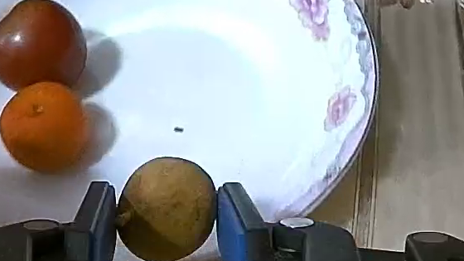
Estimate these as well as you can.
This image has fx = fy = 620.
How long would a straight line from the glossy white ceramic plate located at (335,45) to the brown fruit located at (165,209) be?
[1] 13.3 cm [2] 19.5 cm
1

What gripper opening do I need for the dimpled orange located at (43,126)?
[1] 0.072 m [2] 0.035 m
2

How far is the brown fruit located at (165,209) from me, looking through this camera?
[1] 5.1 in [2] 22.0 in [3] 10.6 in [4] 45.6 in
1

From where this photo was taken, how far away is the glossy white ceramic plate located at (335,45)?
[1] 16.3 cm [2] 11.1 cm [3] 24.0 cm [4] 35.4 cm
3

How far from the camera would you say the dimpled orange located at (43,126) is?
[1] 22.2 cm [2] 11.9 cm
1

